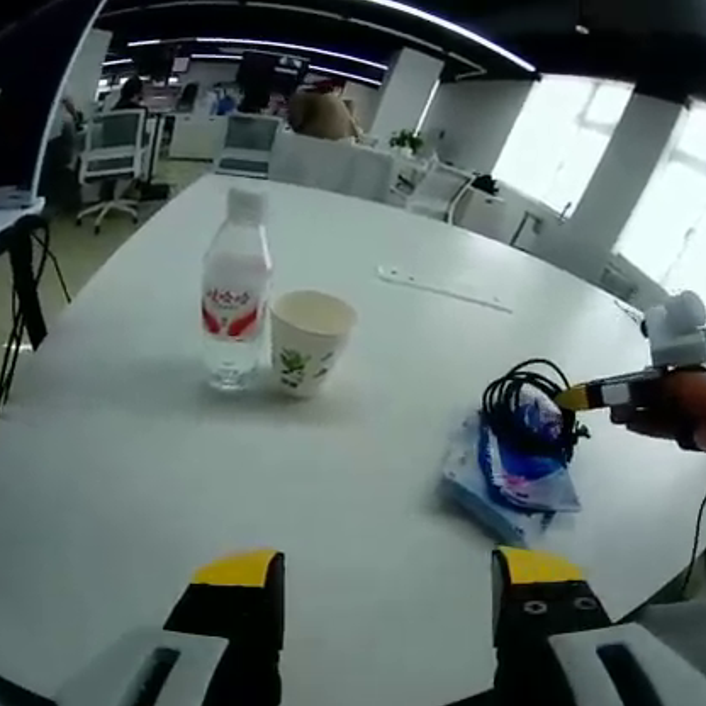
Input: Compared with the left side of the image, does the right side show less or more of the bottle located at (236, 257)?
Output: less
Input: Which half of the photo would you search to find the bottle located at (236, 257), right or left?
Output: left
